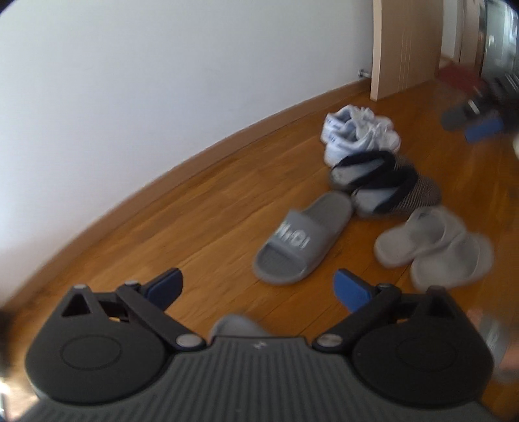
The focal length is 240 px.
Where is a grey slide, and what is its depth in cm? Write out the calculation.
Position in the image: (303, 239)
Opposite edges: (283, 221), (326, 254)
Size in the image = sqrt((326 - 283)^2 + (254 - 221)^2) = 54 px
Physical size ≈ 10.6 cm
Depth = focal length * physical size / size in the image = 240 * 10.6 / 54 = 47.1 cm
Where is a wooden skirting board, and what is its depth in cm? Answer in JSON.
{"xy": [265, 126], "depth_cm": 74.1}
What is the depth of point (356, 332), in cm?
6.3
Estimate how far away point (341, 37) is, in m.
0.672
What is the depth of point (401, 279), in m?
0.384
